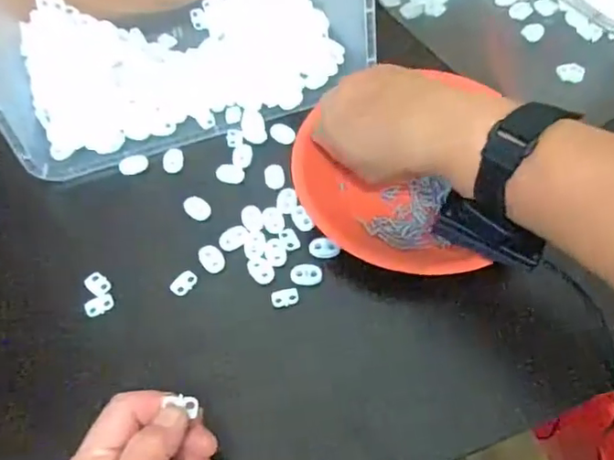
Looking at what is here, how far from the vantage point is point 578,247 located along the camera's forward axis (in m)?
0.30

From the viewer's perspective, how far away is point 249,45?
52.9 centimetres

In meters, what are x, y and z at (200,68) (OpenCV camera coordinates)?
(-0.095, -0.146, 0.512)

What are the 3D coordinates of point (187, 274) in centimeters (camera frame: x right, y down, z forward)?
(-8.7, 3.3, 41.2)

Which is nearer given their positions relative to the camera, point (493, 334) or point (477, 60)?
point (493, 334)

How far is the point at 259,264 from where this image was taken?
16.22 inches

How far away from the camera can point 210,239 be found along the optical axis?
425 millimetres

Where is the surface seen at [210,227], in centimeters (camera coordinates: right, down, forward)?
(-7.3, -0.2, 43.2)

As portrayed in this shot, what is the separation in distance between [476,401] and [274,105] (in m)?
0.29

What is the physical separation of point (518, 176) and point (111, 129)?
0.33 meters

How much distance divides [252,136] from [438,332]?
0.738 ft

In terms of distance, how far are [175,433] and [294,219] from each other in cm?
19.3

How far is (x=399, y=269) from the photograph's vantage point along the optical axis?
39.4 centimetres

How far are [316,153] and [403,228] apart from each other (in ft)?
0.29

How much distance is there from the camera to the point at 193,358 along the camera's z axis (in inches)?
15.31

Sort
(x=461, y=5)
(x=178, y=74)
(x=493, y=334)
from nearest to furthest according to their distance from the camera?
1. (x=493, y=334)
2. (x=178, y=74)
3. (x=461, y=5)

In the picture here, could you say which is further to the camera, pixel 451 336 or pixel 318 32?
pixel 318 32

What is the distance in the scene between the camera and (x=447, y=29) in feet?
1.78

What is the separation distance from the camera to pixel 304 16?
531 mm

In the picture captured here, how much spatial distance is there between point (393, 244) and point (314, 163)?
0.09 m

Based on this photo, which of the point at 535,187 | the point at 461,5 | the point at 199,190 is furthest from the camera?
the point at 461,5

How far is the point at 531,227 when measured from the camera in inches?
12.43
